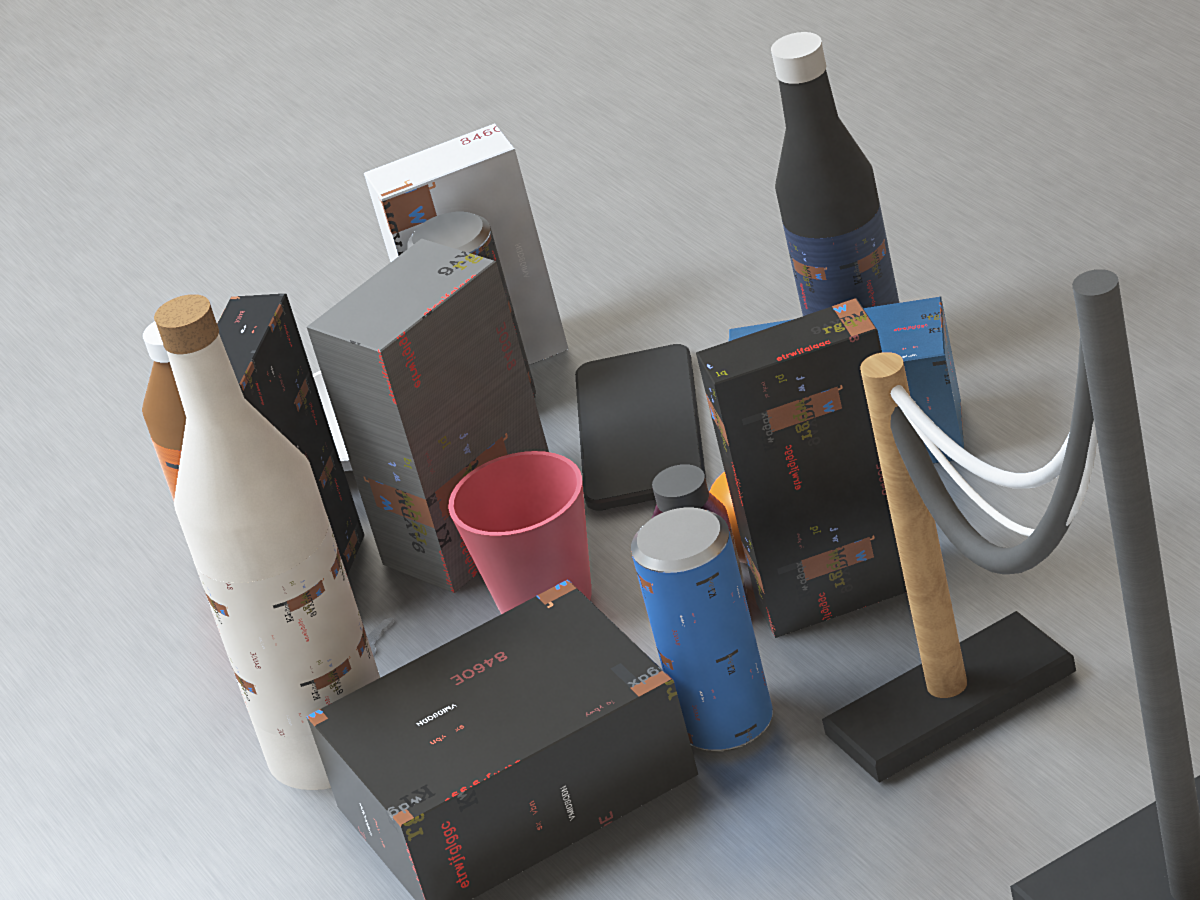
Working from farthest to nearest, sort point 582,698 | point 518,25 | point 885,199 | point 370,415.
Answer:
1. point 518,25
2. point 885,199
3. point 370,415
4. point 582,698

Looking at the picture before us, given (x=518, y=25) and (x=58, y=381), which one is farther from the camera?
(x=518, y=25)

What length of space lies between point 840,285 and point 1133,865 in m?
0.488

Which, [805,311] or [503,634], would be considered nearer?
[503,634]

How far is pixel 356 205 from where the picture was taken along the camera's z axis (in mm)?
2405

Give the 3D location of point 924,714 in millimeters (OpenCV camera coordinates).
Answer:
(174, 142, 1806)

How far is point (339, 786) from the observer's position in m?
1.839

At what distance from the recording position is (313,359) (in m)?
2.252

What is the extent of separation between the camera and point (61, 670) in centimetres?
203.1

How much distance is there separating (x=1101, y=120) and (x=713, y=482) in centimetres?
43.4

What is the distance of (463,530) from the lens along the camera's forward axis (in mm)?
1924

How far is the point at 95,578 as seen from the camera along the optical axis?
2.101 metres

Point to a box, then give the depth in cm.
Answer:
[425, 398], 194.5 cm

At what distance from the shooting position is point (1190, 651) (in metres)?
1.823

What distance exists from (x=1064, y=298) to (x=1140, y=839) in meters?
0.516

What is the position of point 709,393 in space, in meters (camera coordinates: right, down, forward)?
(0.060, -0.031, 1.837)

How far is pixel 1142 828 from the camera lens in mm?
1700

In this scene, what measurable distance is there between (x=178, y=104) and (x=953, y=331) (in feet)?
2.447
